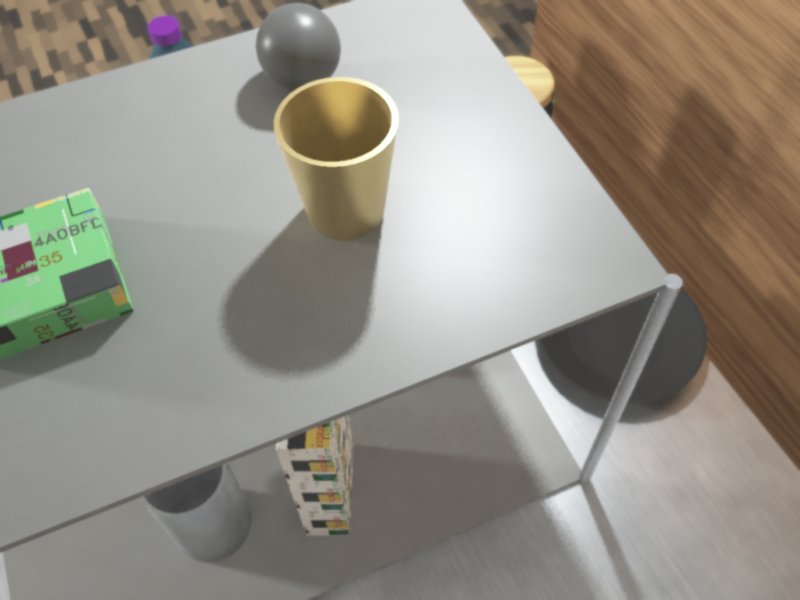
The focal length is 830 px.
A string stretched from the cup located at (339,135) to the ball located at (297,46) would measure 77 millimetres.
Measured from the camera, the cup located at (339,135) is 495 millimetres away.
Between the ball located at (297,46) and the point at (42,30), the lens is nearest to the ball located at (297,46).
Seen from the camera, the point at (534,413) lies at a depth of 768 millimetres.
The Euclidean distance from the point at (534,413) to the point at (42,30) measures 2243 millimetres.
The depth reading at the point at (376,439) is 757 millimetres.
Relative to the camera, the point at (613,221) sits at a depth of 504 millimetres.
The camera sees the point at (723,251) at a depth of 935 millimetres.
